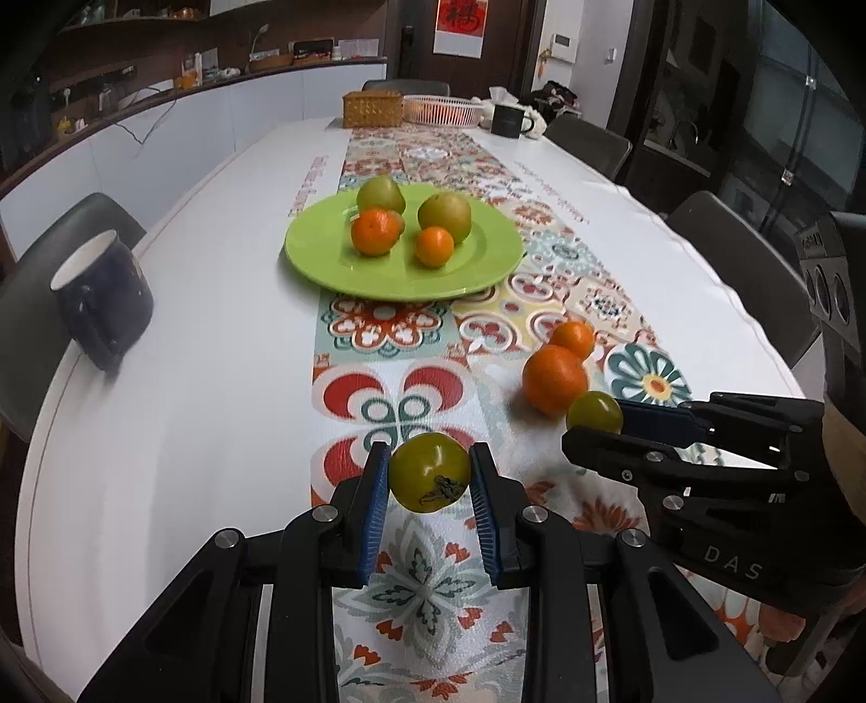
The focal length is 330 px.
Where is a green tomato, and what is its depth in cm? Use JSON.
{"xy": [428, 469], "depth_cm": 10.6}
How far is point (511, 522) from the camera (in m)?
0.079
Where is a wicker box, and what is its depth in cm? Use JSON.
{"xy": [365, 108], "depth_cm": 65.2}
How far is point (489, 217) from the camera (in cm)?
31.9
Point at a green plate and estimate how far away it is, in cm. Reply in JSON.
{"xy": [320, 250], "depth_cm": 26.5}
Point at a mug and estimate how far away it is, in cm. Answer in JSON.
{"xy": [506, 118], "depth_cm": 70.0}
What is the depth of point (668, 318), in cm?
27.8
